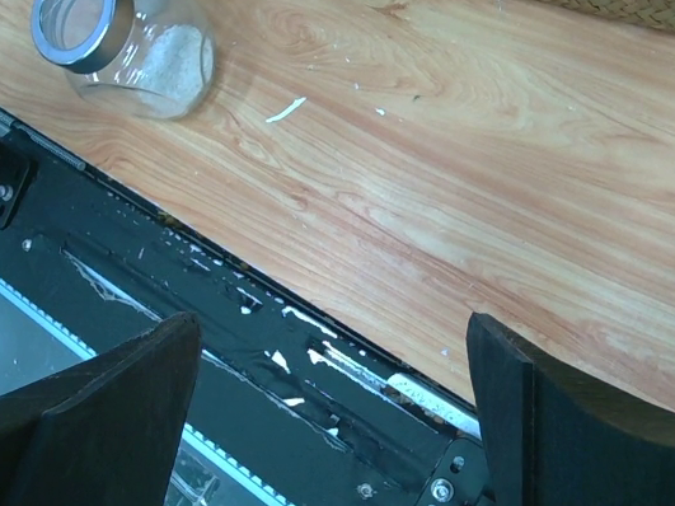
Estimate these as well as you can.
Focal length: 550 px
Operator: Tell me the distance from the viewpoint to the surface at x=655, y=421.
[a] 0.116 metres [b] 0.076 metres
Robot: [b] 0.076 metres
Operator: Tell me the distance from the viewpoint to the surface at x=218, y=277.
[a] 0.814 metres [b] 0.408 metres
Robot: [b] 0.408 metres
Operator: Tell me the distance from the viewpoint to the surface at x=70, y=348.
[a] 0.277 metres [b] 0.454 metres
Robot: [b] 0.454 metres
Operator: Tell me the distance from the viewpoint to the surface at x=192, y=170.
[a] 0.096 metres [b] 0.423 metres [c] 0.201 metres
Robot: [b] 0.423 metres
